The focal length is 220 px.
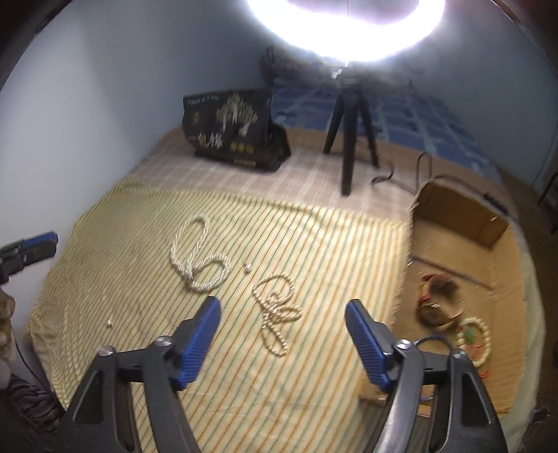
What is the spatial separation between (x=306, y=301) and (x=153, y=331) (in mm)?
186

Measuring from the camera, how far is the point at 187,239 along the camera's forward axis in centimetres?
28.9

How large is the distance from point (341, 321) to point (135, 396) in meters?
0.257

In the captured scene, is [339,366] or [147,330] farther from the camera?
[147,330]

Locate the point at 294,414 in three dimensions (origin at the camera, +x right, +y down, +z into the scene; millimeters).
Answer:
(13, 158, 150)

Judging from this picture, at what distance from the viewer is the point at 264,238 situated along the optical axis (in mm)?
274

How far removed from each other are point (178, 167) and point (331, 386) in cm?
47.7

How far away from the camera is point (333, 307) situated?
8.28 inches

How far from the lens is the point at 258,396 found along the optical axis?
163 mm

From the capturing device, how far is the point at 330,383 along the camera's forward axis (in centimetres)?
16.4

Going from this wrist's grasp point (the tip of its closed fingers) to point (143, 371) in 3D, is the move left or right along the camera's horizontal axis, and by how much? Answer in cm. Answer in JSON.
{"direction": "left", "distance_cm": 4.7}

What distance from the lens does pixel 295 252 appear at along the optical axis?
258mm

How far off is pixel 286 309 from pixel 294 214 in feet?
0.437

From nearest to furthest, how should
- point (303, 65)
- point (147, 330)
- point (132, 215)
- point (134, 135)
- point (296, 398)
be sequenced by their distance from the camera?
point (296, 398)
point (147, 330)
point (132, 215)
point (134, 135)
point (303, 65)

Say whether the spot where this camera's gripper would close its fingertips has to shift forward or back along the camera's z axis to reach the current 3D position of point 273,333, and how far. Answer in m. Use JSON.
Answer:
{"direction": "forward", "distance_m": 0.073}

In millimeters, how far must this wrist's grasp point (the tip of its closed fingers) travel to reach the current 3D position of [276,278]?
111

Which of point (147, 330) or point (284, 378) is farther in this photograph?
point (147, 330)

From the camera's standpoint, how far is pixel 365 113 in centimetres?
27.5

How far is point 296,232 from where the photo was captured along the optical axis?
0.274m

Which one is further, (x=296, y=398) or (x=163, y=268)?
(x=163, y=268)

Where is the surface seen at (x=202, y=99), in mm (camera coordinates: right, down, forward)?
(-154, -282, 335)

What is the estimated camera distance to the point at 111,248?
29.4cm

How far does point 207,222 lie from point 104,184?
15.30 inches

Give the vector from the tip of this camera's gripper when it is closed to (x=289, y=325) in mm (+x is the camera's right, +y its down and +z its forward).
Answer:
(8, 47, 76)

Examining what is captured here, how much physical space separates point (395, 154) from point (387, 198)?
0.161 meters

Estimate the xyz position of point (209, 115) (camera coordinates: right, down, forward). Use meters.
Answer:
(-0.140, -0.247, 0.350)

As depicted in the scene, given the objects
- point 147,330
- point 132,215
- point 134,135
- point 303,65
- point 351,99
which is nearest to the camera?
point 147,330
